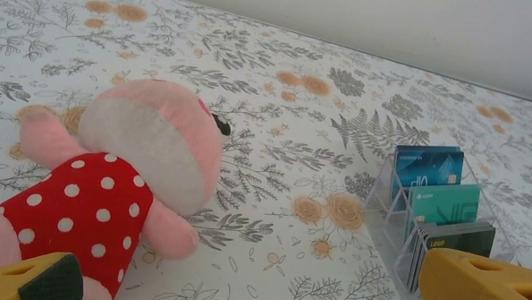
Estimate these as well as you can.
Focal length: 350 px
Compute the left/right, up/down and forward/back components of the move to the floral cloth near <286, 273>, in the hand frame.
3 centimetres to the right, 15 centimetres down, 14 centimetres forward
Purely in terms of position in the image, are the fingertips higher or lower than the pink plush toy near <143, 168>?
Lower
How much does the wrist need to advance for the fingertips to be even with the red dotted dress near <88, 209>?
About 9 centimetres
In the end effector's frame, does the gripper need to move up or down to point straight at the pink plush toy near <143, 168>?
Down
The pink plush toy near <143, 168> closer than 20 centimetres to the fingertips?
Yes
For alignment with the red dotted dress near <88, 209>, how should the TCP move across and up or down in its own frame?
9 centimetres to the left, 5 centimetres down
